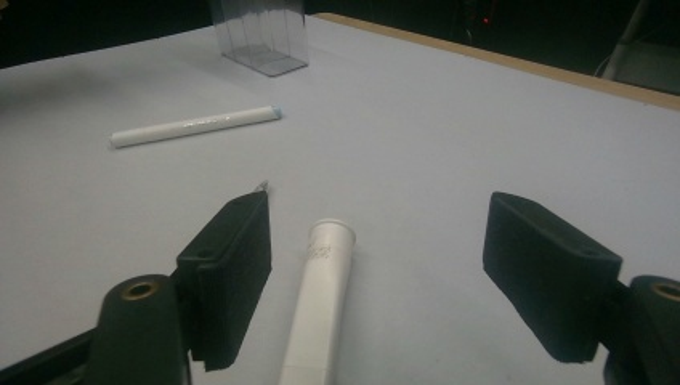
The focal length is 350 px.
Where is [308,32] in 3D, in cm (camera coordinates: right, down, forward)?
(-5.0, -25.6, 55.7)

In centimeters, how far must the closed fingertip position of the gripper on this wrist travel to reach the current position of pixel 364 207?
12.1

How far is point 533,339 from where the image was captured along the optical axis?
0.161 metres

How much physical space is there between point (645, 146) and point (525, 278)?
29.3cm

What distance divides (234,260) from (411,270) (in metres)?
0.140

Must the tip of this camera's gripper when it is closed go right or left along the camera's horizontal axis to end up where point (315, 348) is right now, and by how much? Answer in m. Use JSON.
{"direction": "left", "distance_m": 0.019}

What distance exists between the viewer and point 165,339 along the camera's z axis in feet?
0.167

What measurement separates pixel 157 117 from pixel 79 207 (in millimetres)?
131

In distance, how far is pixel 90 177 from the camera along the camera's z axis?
26.6cm

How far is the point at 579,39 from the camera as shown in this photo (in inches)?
57.89

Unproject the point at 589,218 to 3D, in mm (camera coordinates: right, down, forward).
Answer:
(159, 17, 220)

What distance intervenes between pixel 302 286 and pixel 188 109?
26.5 cm

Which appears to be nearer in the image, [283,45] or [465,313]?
[465,313]

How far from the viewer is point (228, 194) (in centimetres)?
24.6

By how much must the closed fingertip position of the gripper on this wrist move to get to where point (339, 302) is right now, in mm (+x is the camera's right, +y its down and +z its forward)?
(-9, 43, 43)

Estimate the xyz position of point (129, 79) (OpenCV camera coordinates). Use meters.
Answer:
(-0.253, -0.136, 0.416)

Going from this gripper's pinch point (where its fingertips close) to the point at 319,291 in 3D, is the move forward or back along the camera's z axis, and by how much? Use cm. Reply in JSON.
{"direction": "forward", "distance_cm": 4.6}

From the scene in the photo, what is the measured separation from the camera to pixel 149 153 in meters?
0.291

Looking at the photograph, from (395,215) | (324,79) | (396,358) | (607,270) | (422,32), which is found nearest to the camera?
(607,270)

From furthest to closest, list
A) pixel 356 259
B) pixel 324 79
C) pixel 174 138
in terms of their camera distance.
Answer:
pixel 324 79
pixel 174 138
pixel 356 259

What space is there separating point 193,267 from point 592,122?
368 millimetres

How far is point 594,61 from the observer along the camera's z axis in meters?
1.458

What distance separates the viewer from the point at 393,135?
0.304 meters

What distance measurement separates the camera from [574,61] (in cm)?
152.4

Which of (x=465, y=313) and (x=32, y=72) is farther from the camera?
(x=32, y=72)

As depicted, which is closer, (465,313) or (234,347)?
(234,347)

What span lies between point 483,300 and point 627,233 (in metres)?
0.112
